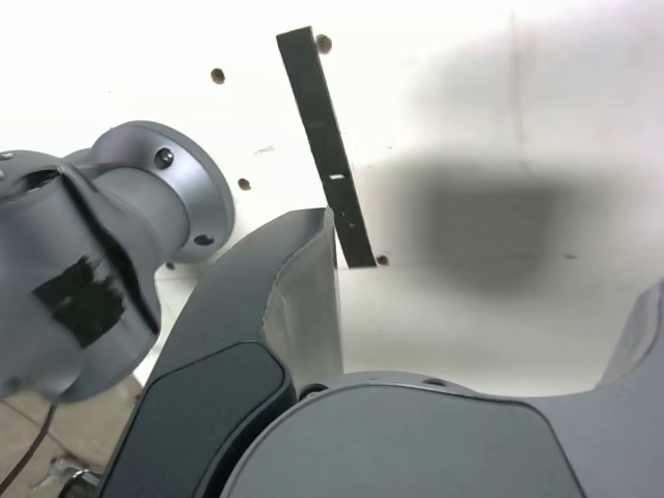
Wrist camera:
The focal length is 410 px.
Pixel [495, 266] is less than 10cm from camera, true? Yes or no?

No

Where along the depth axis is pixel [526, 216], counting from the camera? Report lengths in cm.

Approximately 22.8cm.

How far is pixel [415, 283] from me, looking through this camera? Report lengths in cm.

27.5cm.

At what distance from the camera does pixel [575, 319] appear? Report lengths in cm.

Depth: 25.8cm.

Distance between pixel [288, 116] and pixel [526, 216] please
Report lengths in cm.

I get 14.6cm.

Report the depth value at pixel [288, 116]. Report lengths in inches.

Pixel [288, 116] sits about 9.0in away.

